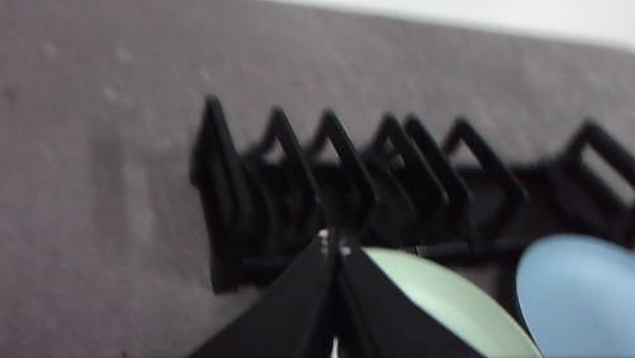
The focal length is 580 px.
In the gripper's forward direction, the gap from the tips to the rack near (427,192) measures 0.265 meters.
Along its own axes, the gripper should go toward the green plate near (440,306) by 0.076 meters to the right and 0.191 meters down.
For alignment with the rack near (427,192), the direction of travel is right.
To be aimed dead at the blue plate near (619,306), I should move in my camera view down.
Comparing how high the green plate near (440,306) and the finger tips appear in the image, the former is lower.
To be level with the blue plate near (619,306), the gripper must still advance 0.279 meters.
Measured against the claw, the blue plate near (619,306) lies right.
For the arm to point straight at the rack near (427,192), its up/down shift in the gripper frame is 0.116 meters down.
